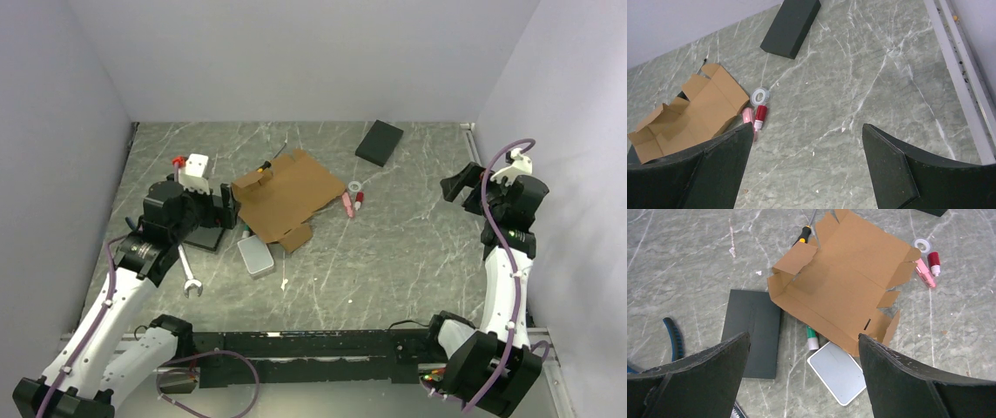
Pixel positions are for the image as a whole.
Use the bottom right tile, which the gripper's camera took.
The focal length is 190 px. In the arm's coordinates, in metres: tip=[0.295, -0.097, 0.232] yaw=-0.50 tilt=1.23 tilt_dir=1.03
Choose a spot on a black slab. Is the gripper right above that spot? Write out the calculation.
Black slab: pixel (753, 333)
Spot straight below the gripper: (795, 361)
Error right in the image: about -0.078 m
Error up in the image: about 0.046 m
Image right, in the arm's axes = (cos(yaw), sin(yaw)) = (cos(-0.50), sin(-0.50)) = (0.878, -0.479)
Image up, in the arm's axes = (-sin(yaw), cos(yaw)) = (0.479, 0.878)
Move = error right * image right + error up * image up = -0.078 * (0.878, -0.479) + 0.046 * (0.479, 0.878) = (-0.046, 0.078) m
Target = tip + move = (0.295, -0.097) + (-0.046, 0.078) = (0.249, -0.019) m
Distance to move = sqrt((-0.046)^2 + 0.078^2) = 0.091 m
Lined up (within 0.02 m)? 0.091 >= 0.02, so no
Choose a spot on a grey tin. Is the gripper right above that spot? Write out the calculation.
Grey tin: pixel (838, 372)
Spot straight below the gripper: (795, 361)
Error right in the image: about 0.075 m
Error up in the image: about -0.019 m
Image right, in the arm's axes = (cos(yaw), sin(yaw)) = (cos(-0.50), sin(-0.50)) = (0.878, -0.479)
Image up, in the arm's axes = (-sin(yaw), cos(yaw)) = (0.479, 0.878)
Move = error right * image right + error up * image up = 0.075 * (0.878, -0.479) + (-0.019) * (0.479, 0.878) = (0.057, -0.053) m
Target = tip + move = (0.295, -0.097) + (0.057, -0.053) = (0.352, -0.150) m
Distance to move = sqrt(0.057^2 + (-0.053)^2) = 0.078 m
Lined up (within 0.02 m)? 0.078 >= 0.02, so no
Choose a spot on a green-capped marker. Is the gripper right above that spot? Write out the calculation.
Green-capped marker: pixel (811, 336)
Spot straight below the gripper: (795, 361)
Error right in the image: about 0.028 m
Error up in the image: about 0.045 m
Image right, in the arm's axes = (cos(yaw), sin(yaw)) = (cos(-0.50), sin(-0.50)) = (0.878, -0.479)
Image up, in the arm's axes = (-sin(yaw), cos(yaw)) = (0.479, 0.878)
Move = error right * image right + error up * image up = 0.028 * (0.878, -0.479) + 0.045 * (0.479, 0.878) = (0.046, 0.026) m
Target = tip + move = (0.295, -0.097) + (0.046, 0.026) = (0.341, -0.071) m
Distance to move = sqrt(0.046^2 + 0.026^2) = 0.053 m
Lined up (within 0.02 m)? 0.053 >= 0.02, so no
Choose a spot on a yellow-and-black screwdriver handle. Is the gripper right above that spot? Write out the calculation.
Yellow-and-black screwdriver handle: pixel (803, 234)
Spot straight below the gripper: (795, 361)
Error right in the image: about 0.006 m
Error up in the image: about 0.268 m
Image right, in the arm's axes = (cos(yaw), sin(yaw)) = (cos(-0.50), sin(-0.50)) = (0.878, -0.479)
Image up, in the arm's axes = (-sin(yaw), cos(yaw)) = (0.479, 0.878)
Move = error right * image right + error up * image up = 0.006 * (0.878, -0.479) + 0.268 * (0.479, 0.878) = (0.134, 0.232) m
Target = tip + move = (0.295, -0.097) + (0.134, 0.232) = (0.429, 0.135) m
Distance to move = sqrt(0.134^2 + 0.232^2) = 0.268 m
Lined up (within 0.02 m)? 0.268 >= 0.02, so no
